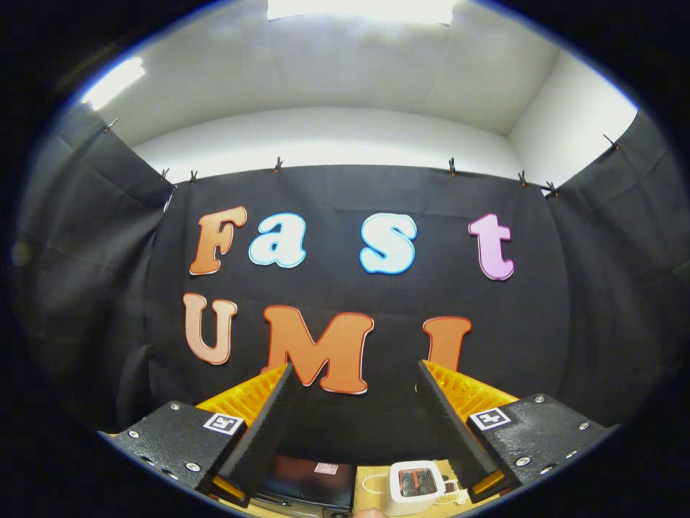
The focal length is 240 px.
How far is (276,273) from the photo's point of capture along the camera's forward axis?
0.747 m

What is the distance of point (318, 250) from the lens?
2.474ft

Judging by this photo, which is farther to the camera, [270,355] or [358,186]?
[358,186]

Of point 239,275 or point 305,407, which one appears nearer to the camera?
point 305,407

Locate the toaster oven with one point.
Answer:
(310, 482)

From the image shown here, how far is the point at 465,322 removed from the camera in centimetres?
59.3

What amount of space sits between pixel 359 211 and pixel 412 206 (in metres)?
0.182

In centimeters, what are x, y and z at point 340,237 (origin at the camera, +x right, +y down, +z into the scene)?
(-1.5, -8.2, 76.0)

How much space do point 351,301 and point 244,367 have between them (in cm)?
43.7

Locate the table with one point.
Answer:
(374,478)

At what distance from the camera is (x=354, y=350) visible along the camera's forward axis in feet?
2.015

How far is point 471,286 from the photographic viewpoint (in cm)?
63.3

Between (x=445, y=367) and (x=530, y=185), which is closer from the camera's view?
(x=445, y=367)

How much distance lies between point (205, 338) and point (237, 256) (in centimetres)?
36.9

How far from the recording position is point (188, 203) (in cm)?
97.9

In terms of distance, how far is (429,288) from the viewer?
0.652 m

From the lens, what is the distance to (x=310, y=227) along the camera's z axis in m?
0.793

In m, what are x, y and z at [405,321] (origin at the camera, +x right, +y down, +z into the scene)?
(0.168, 0.202, 0.625)

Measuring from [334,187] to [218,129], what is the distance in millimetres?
1916
